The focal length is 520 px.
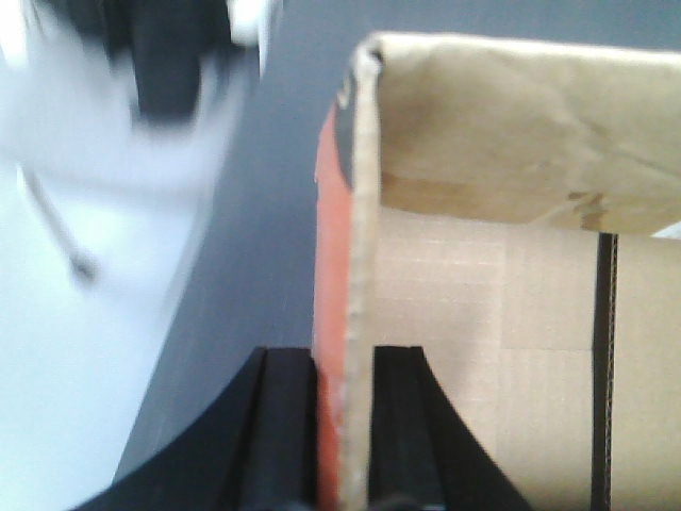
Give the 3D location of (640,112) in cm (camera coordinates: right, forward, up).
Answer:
(7.4, 12.7, 2.8)

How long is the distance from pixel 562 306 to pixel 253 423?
24.8 cm

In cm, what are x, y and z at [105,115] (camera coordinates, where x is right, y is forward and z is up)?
(-44.4, 106.6, 23.3)

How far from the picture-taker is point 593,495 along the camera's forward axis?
0.28 m

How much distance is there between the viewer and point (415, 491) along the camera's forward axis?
0.228 feet

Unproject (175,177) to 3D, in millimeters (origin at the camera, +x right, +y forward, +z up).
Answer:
(-325, 1129, 116)

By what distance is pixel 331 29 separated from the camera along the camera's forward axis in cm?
61.8

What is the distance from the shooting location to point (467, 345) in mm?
287

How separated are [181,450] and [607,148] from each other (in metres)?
0.14

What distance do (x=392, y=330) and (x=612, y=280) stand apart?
124 mm

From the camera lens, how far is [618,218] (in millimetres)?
239

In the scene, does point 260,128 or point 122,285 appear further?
point 122,285

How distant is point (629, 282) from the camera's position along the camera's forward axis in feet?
0.96

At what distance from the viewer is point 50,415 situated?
1.23 metres

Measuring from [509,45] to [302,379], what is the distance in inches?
3.06

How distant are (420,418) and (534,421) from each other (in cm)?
23.3

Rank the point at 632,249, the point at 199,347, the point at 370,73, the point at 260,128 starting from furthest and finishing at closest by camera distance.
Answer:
the point at 260,128 → the point at 199,347 → the point at 632,249 → the point at 370,73

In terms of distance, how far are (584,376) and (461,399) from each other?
0.222 feet

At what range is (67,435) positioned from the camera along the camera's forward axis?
121.0cm

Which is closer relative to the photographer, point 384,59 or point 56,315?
point 384,59

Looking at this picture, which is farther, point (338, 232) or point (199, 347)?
point (199, 347)

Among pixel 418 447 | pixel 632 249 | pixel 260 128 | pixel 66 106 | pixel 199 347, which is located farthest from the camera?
pixel 66 106

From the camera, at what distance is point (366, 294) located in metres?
0.08
